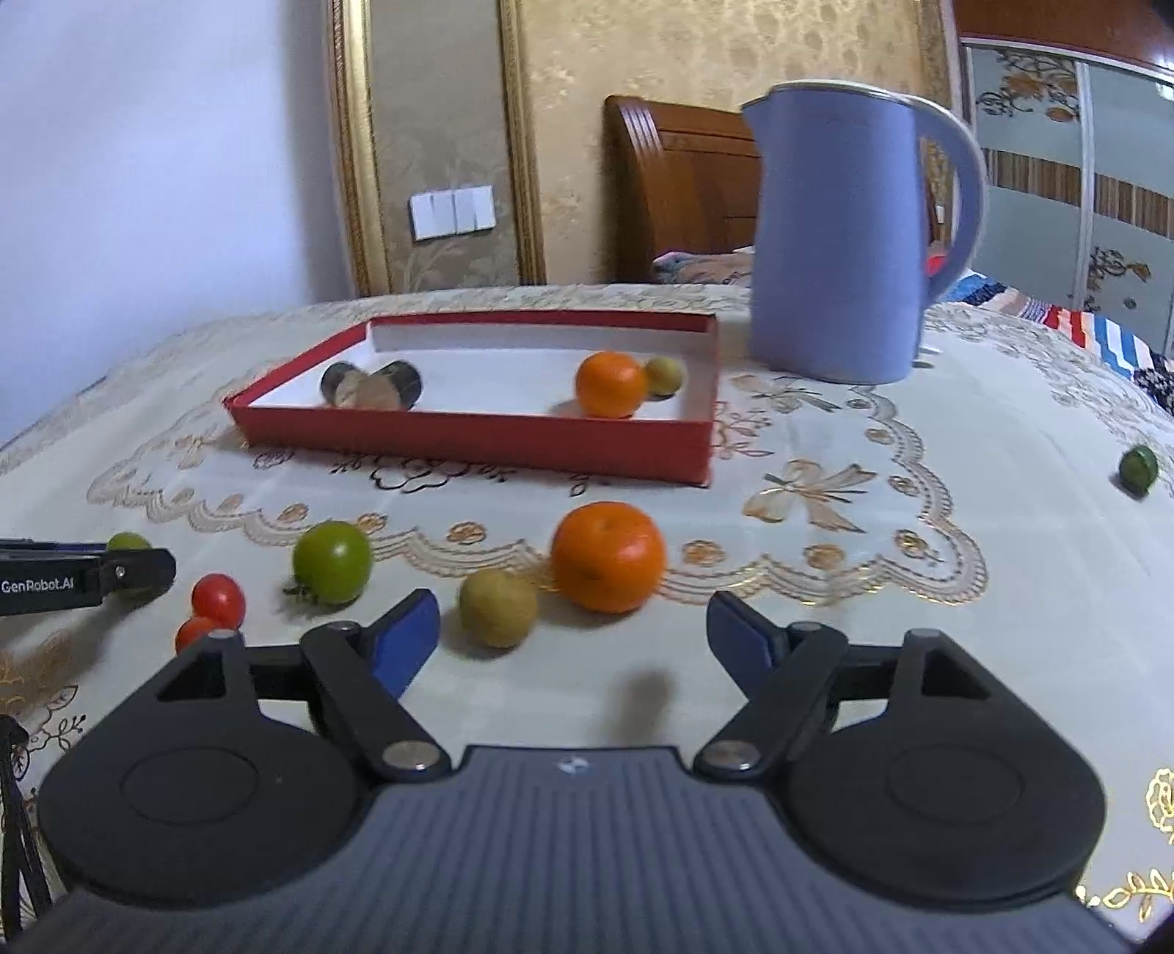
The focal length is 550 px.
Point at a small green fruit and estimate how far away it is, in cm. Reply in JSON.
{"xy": [499, 604], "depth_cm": 18.3}
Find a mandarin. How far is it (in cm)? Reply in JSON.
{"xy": [609, 558], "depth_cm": 19.3}
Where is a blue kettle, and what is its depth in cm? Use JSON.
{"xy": [841, 293], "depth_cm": 36.0}
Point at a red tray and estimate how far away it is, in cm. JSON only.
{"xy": [495, 372], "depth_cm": 42.6}
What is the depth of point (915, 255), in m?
0.34
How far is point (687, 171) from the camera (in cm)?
122.3
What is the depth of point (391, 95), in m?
0.85
